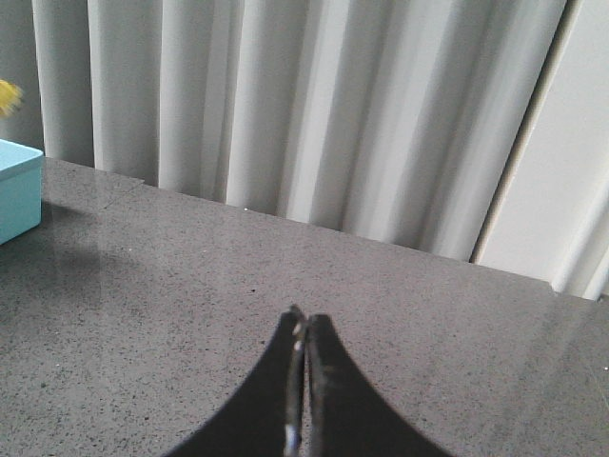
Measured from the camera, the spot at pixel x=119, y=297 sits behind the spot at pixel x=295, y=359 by 44.6cm.
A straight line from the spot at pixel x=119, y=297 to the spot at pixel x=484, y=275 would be 50.7cm long.
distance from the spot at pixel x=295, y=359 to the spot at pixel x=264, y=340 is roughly 43.5cm
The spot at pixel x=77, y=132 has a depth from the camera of 82.4cm.
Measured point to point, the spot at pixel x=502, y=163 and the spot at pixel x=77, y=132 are 70.3cm apart.
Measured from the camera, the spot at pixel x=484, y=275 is 70.0cm away.
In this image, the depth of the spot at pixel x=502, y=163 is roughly 66.3cm.
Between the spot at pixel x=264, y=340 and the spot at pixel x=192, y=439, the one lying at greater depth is the spot at pixel x=264, y=340.
